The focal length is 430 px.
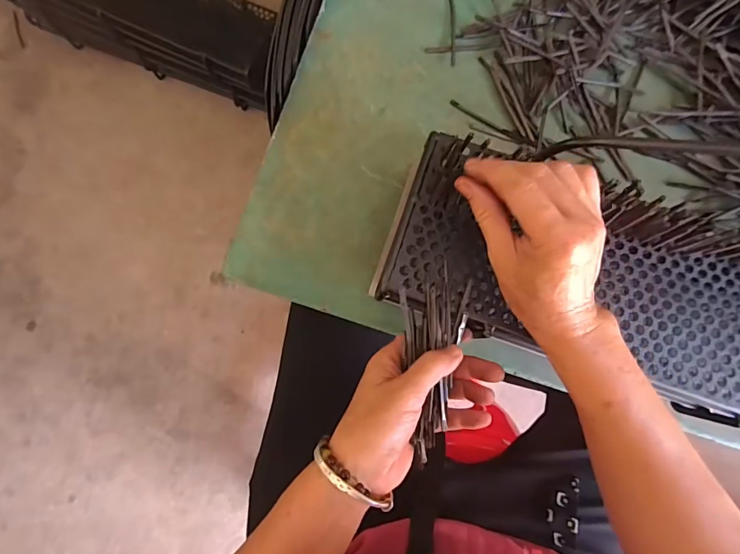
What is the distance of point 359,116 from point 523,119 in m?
0.166

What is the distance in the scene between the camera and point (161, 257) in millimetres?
1002

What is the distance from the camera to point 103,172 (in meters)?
1.030

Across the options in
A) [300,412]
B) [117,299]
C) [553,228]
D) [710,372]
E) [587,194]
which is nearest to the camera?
[553,228]

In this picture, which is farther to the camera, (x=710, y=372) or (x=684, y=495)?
(x=710, y=372)

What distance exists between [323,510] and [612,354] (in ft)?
0.690

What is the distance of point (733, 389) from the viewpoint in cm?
33.2

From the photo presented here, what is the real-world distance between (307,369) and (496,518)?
0.248 metres

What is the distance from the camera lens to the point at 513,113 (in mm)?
437

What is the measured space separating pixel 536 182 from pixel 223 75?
31.50 inches

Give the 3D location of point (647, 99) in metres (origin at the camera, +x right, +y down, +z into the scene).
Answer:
(0.293, -0.187, 0.455)

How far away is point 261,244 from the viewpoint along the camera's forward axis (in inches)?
16.05

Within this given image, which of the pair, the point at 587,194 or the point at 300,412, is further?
the point at 300,412

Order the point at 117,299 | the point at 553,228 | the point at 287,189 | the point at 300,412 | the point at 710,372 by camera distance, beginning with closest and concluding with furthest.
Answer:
1. the point at 553,228
2. the point at 710,372
3. the point at 287,189
4. the point at 300,412
5. the point at 117,299

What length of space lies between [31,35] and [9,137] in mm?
277

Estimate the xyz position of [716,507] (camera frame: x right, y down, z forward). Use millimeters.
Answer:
(208, 139, 259)

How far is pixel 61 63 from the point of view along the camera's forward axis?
3.472 feet

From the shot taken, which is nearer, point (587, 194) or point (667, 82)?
point (587, 194)

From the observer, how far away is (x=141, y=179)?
3.357 feet

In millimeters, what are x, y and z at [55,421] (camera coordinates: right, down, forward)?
(-718, 331, 986)

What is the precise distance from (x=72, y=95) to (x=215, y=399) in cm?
81.4

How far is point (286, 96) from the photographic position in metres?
0.429

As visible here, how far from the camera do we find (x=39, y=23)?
1.021 m
